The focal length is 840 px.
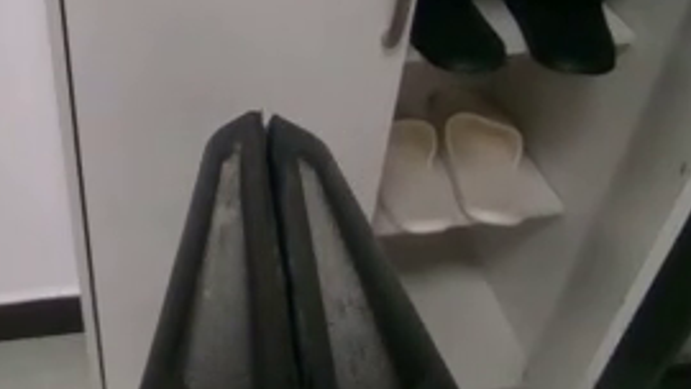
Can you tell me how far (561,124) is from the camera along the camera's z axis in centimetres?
91.0

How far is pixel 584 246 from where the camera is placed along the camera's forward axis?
89.3 cm

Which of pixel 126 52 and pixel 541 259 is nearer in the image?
pixel 126 52

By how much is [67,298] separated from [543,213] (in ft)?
1.96

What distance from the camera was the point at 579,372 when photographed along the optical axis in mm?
916

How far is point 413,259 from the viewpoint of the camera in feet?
3.65

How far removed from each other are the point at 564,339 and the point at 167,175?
519 mm

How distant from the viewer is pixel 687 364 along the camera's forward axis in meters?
1.10

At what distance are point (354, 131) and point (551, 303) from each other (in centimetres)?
40.4

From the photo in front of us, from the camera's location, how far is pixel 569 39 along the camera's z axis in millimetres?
752

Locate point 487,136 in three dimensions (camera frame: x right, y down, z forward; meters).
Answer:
(0.149, -0.063, 0.952)

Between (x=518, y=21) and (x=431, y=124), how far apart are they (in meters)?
0.21

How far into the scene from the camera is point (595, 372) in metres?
0.90

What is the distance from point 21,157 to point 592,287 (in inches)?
24.56

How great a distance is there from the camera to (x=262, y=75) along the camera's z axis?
1.952ft

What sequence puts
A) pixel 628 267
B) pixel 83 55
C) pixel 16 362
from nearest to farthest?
1. pixel 83 55
2. pixel 628 267
3. pixel 16 362

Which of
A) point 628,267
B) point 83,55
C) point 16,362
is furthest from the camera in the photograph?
point 16,362

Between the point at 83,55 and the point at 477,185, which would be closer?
the point at 83,55

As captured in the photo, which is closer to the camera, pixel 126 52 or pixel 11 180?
pixel 126 52

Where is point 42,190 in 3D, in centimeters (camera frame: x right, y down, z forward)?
(-36.1, -0.5, 96.3)

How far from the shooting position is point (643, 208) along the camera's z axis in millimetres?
807

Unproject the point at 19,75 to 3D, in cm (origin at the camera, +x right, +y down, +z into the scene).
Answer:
(-34.5, -12.7, 84.8)

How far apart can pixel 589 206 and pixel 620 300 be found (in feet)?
0.31
